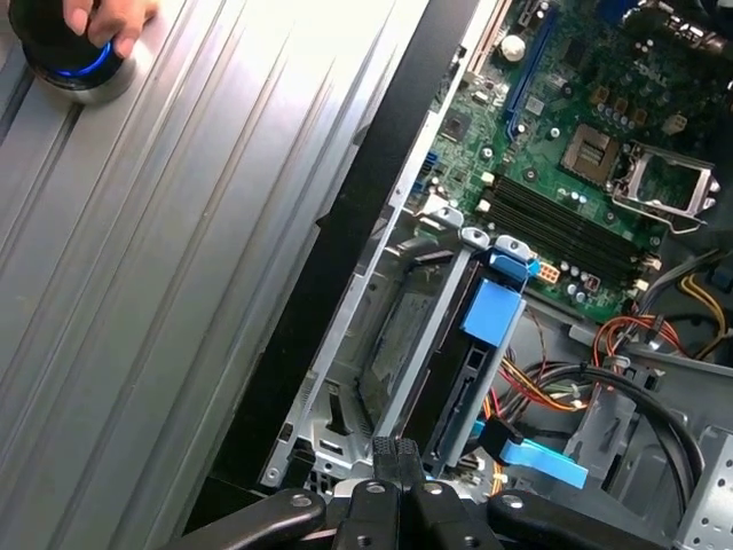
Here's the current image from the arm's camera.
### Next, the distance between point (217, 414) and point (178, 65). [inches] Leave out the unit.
10.6

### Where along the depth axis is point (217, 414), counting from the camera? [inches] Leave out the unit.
13.7

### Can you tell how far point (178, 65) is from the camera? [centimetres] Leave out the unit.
34.3

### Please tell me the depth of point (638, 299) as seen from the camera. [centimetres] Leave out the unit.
36.3

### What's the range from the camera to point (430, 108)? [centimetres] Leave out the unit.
18.8

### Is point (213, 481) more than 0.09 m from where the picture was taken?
yep

